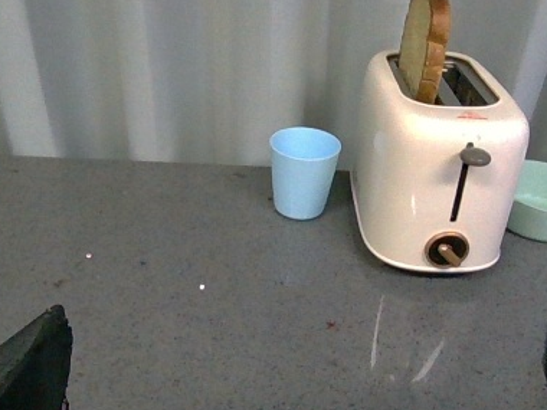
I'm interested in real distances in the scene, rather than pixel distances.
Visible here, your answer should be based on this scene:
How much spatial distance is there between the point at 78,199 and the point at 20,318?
209mm

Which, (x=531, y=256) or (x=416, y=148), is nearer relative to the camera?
(x=416, y=148)

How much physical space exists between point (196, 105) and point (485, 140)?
36.8 cm

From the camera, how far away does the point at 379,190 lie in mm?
548

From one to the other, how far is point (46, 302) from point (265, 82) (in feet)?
1.146

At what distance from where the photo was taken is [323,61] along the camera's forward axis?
27.52 inches

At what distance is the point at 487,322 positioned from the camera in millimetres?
516

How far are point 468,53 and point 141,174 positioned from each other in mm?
425

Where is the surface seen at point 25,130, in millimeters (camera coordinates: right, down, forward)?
(-317, -96, 721)

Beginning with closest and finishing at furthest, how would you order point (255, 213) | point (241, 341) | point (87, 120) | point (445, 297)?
point (241, 341) < point (445, 297) < point (255, 213) < point (87, 120)

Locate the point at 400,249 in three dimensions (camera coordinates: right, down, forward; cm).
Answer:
(12.1, 4.2, 55.2)

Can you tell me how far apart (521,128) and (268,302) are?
26.7cm

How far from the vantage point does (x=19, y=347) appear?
84mm

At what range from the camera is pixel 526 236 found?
25.11 inches

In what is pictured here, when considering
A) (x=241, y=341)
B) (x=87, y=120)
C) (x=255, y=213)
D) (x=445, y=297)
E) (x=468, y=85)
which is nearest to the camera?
(x=241, y=341)

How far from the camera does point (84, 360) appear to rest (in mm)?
453

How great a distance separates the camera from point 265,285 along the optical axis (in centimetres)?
54.5

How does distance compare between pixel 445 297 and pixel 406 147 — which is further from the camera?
pixel 445 297

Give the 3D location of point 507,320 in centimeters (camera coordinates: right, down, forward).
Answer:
(21.0, 10.3, 52.1)

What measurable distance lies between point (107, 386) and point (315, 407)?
158 millimetres

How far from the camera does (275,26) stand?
2.118 ft

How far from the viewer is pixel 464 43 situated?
0.678 m

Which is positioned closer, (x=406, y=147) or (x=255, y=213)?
(x=406, y=147)
